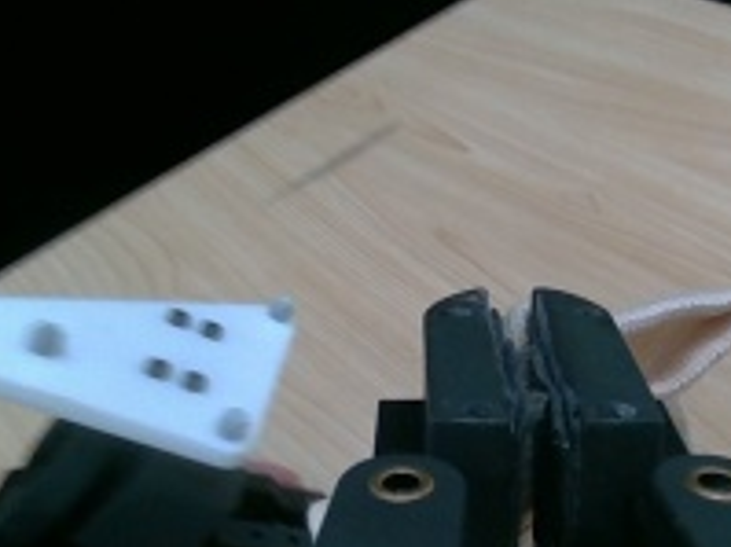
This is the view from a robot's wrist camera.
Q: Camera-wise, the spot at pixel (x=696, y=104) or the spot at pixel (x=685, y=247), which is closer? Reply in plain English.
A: The nearer one is the spot at pixel (x=685, y=247).
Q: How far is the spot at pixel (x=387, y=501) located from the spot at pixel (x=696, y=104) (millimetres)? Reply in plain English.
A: My estimate is 386 millimeters.
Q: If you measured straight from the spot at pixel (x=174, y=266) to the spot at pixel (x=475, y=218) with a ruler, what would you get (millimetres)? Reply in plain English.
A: Roughly 148 millimeters in a straight line.
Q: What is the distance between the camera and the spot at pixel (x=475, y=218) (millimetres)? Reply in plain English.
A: It's about 374 millimeters away.
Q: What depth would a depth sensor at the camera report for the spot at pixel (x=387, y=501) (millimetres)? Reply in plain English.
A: It's about 66 millimeters away.
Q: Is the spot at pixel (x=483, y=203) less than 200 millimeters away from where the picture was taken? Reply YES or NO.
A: NO
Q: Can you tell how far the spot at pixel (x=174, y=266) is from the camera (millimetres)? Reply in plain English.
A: Somewhere near 401 millimeters.
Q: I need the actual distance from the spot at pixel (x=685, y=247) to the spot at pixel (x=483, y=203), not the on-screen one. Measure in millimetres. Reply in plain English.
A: The distance is about 97 millimeters.
